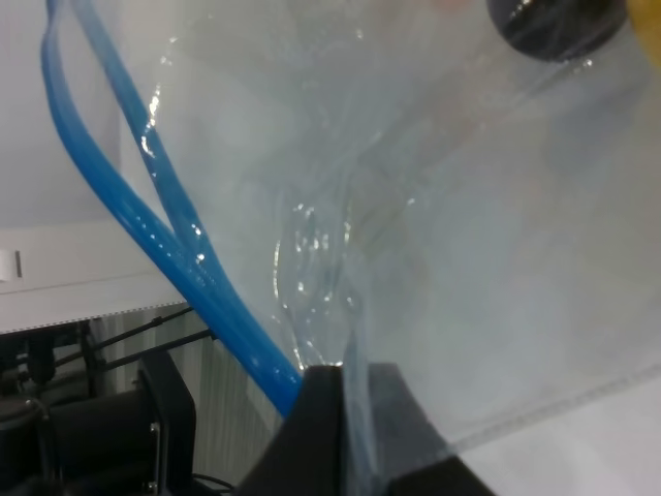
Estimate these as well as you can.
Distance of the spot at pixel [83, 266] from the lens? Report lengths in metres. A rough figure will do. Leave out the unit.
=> 0.97
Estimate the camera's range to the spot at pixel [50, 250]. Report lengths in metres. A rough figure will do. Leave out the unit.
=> 0.92
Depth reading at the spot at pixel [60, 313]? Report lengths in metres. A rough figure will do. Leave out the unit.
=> 1.00
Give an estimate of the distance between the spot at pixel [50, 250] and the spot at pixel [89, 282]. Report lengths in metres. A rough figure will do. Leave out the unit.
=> 0.09
